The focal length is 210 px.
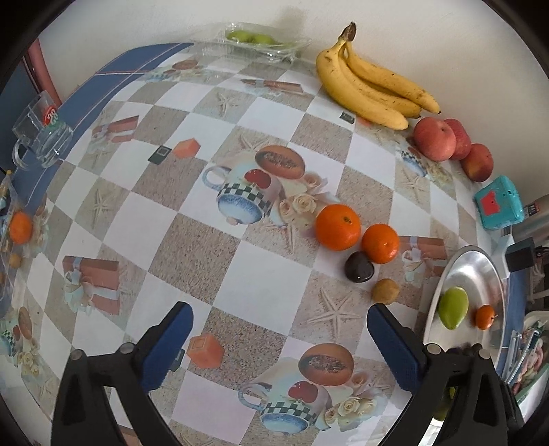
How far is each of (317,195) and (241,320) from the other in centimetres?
13.5

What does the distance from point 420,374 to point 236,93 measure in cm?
32.4

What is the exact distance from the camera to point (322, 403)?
0.145 metres

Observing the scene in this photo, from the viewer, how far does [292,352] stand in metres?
0.158

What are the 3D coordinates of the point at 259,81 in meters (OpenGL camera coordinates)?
(-0.027, 0.239, -0.248)

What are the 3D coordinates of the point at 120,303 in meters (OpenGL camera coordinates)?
(-0.141, -0.056, -0.145)

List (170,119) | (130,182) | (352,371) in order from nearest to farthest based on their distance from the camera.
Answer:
(352,371) < (130,182) < (170,119)

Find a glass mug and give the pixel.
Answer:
(41, 137)

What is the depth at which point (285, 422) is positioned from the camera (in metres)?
0.135

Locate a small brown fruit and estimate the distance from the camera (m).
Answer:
(385, 291), 0.163 m

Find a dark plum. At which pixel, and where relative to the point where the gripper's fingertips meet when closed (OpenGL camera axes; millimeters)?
(359,267), offset (68, 13, -37)

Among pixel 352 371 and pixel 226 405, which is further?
pixel 352 371

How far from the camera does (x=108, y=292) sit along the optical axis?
0.145 metres

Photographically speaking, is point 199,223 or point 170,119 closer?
point 199,223

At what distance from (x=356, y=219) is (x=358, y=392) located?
0.163m

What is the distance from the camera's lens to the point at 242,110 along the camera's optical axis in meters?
0.221

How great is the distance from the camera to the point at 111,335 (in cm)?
13.4

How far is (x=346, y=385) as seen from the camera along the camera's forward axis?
153 mm

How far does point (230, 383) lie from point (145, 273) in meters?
0.118

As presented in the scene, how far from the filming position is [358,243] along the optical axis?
193 millimetres
